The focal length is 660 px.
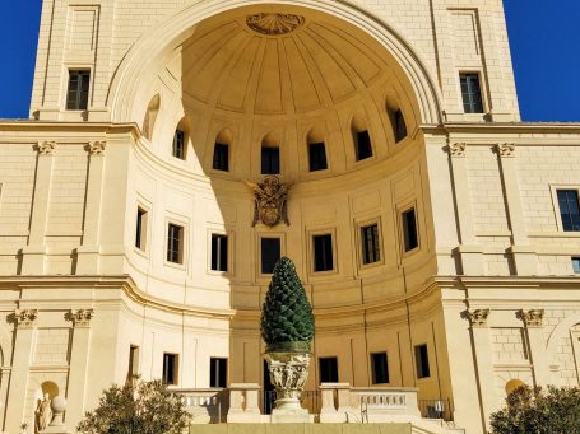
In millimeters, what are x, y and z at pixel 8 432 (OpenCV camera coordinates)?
(-9485, 7246, 22215)

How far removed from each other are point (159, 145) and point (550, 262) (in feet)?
56.1

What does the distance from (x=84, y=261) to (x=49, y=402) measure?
5.08 m

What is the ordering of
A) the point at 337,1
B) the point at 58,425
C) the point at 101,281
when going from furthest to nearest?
the point at 337,1
the point at 101,281
the point at 58,425

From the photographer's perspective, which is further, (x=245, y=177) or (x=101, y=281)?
(x=245, y=177)

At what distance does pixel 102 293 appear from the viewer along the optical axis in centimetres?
2414

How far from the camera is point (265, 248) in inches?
1275

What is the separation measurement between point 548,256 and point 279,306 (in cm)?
1303

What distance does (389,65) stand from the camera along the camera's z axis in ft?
97.0

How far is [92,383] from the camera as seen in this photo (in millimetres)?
22935

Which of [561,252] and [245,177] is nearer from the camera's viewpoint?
[561,252]

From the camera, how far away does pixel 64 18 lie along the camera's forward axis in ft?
93.4

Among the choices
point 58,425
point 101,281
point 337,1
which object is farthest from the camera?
point 337,1

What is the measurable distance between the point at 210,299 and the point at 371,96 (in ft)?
39.7

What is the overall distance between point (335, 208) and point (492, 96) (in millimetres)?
8779

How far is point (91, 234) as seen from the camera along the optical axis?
25.0 meters

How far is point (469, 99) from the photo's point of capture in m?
29.0

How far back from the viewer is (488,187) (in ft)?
89.0

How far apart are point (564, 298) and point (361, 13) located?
14598 mm

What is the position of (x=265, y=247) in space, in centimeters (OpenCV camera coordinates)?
(-119, 148, 3239)

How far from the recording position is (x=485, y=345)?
2479cm

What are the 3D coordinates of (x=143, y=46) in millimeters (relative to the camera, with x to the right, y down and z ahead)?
(-6294, -7335, 27966)

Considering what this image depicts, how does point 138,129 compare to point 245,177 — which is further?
point 245,177
